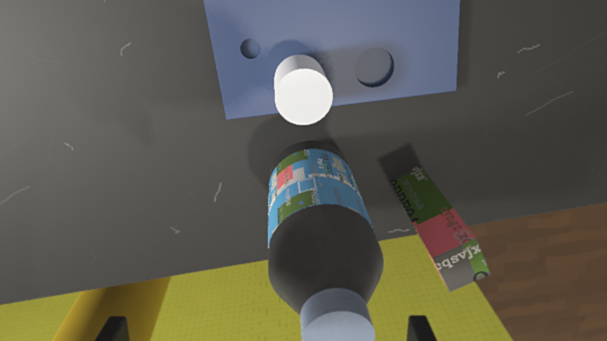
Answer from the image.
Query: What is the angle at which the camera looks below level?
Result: approximately 63°
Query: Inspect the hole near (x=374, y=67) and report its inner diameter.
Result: approximately 1.0 inches
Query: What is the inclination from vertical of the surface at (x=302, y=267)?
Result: approximately 30°
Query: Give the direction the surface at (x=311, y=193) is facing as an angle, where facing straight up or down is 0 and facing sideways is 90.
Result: approximately 90°
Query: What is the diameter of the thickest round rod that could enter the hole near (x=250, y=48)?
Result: approximately 0.5 inches
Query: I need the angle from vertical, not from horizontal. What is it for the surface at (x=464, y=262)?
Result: approximately 90°
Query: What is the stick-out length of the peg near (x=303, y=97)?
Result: approximately 1.6 inches
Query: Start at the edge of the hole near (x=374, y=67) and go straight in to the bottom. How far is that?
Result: approximately 0.3 inches
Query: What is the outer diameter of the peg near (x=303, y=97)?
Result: approximately 1.2 inches
